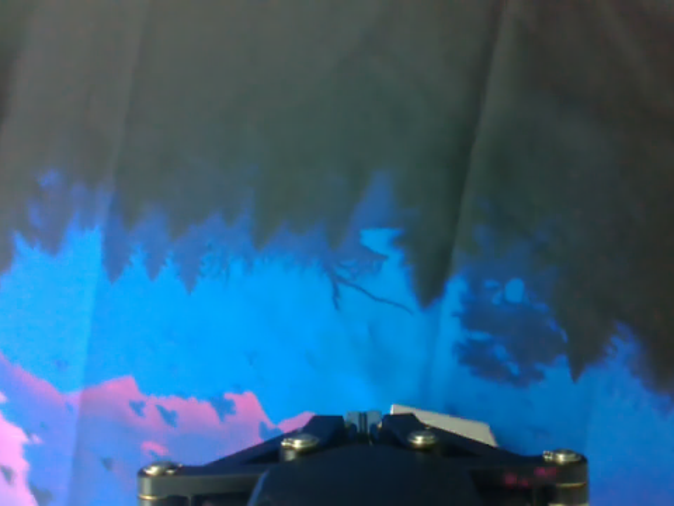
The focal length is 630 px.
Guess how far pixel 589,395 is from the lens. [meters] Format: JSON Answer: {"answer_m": 0.372}
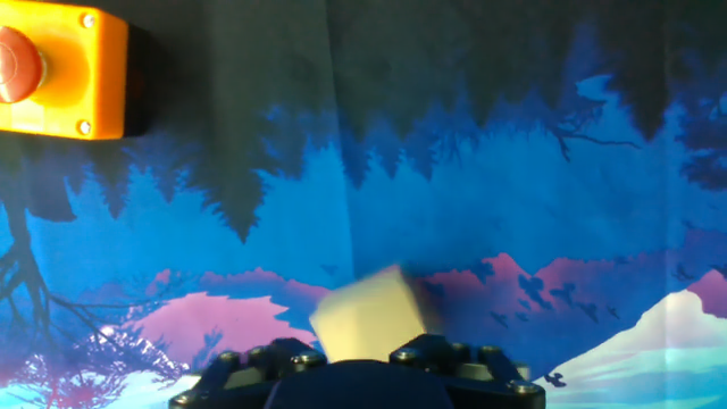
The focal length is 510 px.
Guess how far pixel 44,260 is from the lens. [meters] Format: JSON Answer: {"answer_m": 0.364}
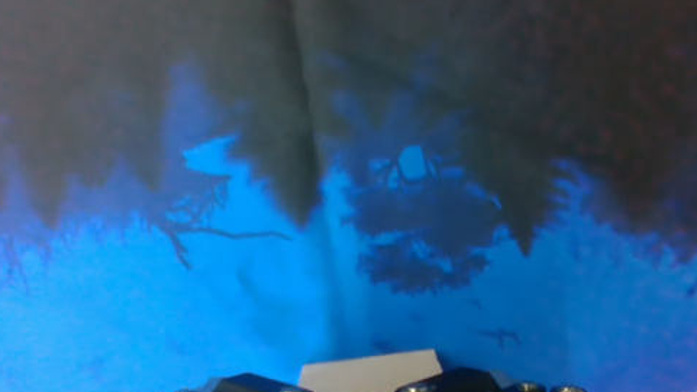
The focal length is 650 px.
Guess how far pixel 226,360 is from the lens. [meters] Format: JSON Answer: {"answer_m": 0.292}
